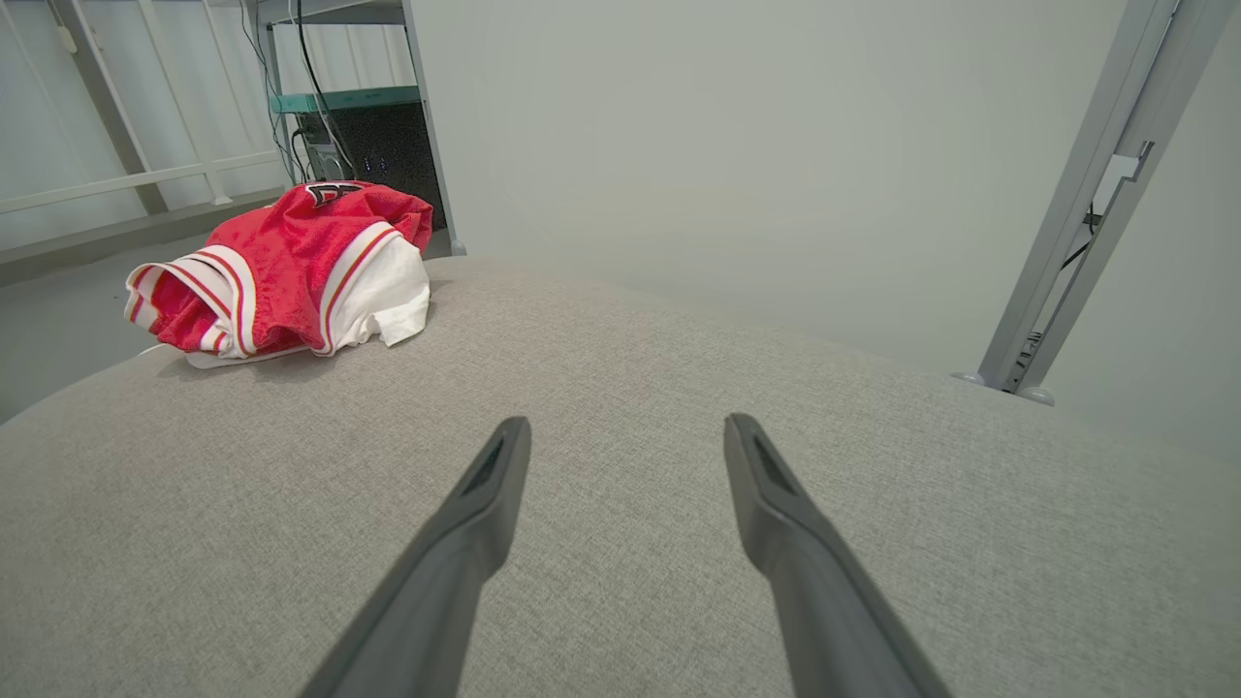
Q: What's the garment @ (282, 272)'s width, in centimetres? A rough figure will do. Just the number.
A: 11
